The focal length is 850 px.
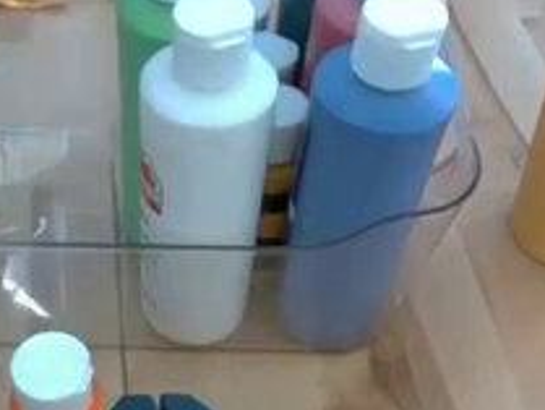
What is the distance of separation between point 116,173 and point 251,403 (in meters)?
0.157

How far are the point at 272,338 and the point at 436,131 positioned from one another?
0.443 feet

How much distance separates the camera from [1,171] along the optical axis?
1.499 ft

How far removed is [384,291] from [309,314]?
33 millimetres

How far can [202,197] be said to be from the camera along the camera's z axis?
0.317 m

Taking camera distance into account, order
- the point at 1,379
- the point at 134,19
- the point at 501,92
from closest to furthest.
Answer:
the point at 134,19
the point at 1,379
the point at 501,92

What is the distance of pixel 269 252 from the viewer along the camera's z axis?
33.0cm

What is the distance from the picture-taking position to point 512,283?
442 millimetres

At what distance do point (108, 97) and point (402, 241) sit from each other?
0.236 metres

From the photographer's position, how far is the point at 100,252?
326 mm

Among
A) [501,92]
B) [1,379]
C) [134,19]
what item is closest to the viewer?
[134,19]

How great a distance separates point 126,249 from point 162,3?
0.305 ft

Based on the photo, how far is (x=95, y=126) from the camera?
1.601 feet

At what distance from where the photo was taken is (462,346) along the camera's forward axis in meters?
0.413

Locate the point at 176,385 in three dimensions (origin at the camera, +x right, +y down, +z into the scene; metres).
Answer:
(-0.044, 0.082, 0.379)

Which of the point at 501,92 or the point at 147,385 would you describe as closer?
the point at 147,385

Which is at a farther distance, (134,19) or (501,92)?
(501,92)

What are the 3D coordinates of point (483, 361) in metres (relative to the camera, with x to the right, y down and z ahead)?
(0.094, 0.073, 0.408)

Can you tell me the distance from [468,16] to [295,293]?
0.970ft

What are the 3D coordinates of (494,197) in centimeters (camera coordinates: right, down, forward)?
(11.3, -0.2, 48.1)

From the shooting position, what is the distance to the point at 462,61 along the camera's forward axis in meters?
0.555

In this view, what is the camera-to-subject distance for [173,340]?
394 millimetres
